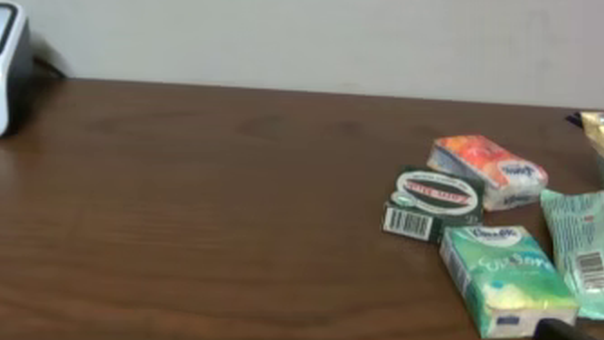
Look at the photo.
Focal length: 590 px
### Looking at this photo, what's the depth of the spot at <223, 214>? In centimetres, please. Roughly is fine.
The spot at <223, 214> sits about 42 cm away.

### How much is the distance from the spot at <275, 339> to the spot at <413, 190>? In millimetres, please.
Approximately 154 mm.

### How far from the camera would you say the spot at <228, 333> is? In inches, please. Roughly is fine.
13 in, roughly.

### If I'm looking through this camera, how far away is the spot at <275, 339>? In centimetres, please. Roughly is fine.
That's 32 cm.

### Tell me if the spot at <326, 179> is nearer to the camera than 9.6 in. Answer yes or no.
no

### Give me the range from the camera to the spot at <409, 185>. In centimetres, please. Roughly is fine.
It's roughly 43 cm from the lens.

